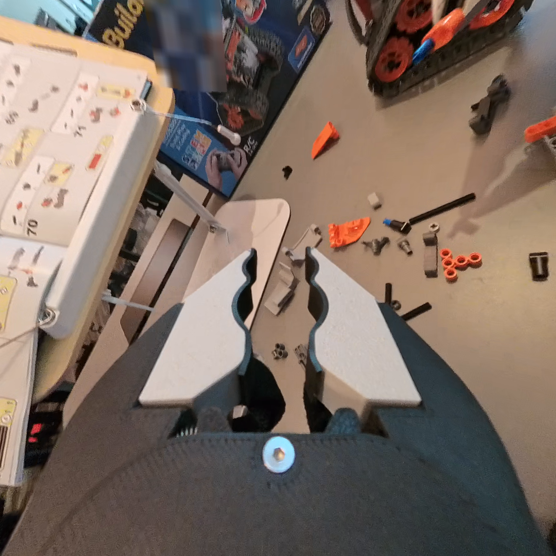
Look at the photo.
depth reading for point (420,203):
8.7 in
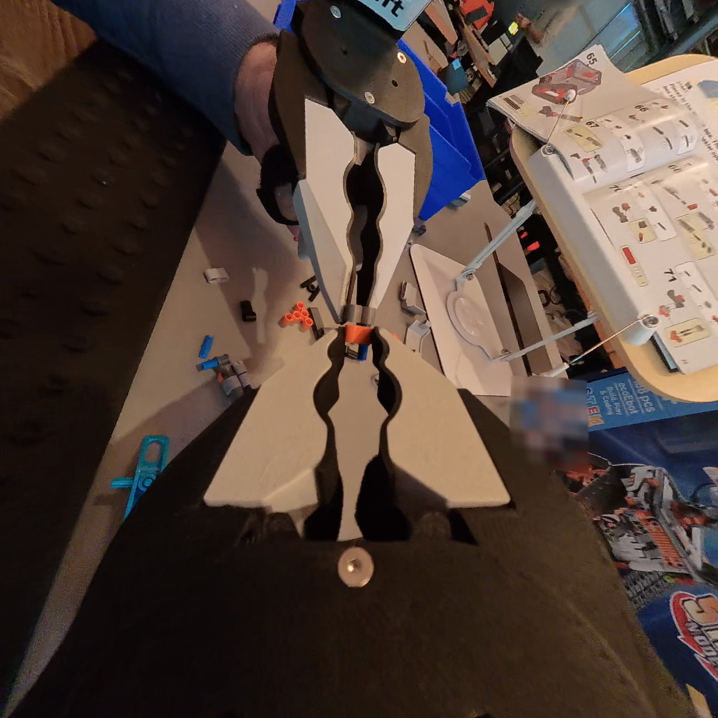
depth reading for point (244,414):
3.3 in
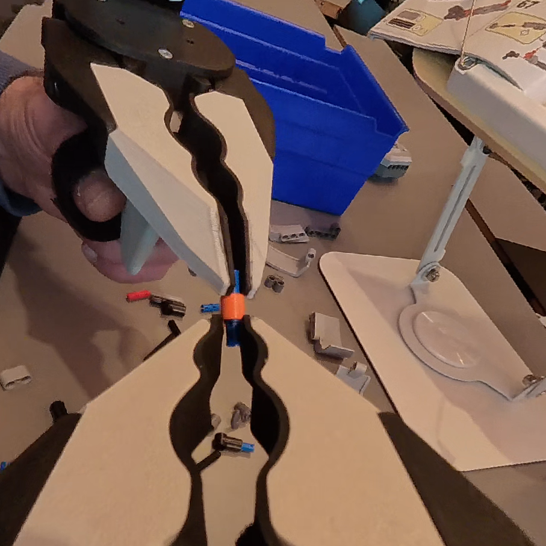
depth reading for point (471,85):
13.5 in
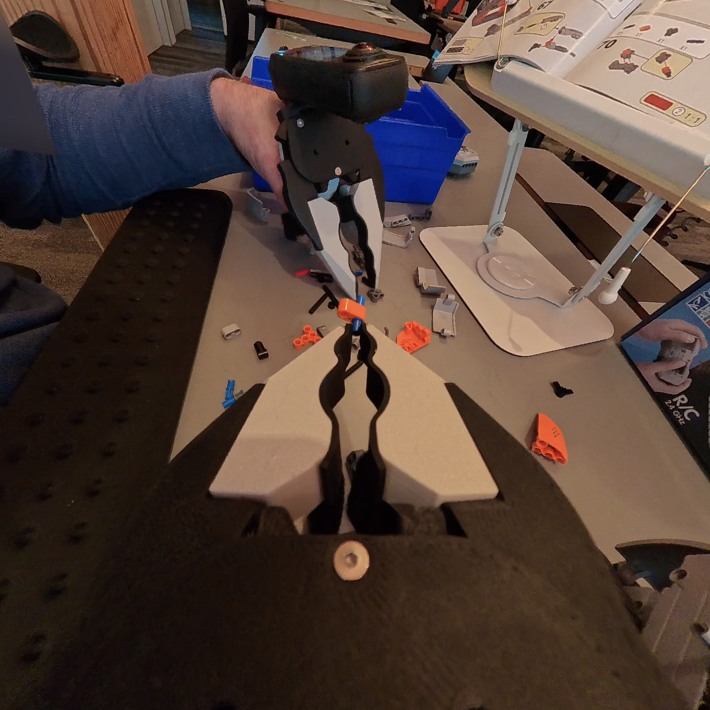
depth reading for point (176,497):
2.4 in
